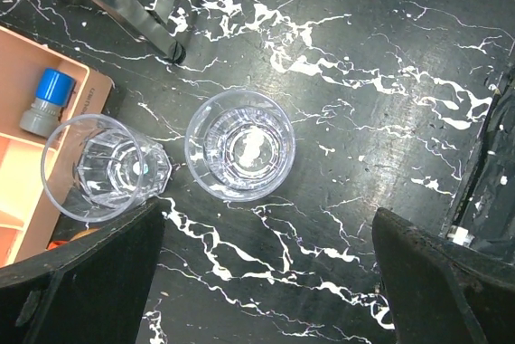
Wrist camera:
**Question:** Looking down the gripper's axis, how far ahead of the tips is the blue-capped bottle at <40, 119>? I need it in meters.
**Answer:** approximately 0.171 m

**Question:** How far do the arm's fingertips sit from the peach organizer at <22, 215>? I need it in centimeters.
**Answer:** approximately 30.9 cm

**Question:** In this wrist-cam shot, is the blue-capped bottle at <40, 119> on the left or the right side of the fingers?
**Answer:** left

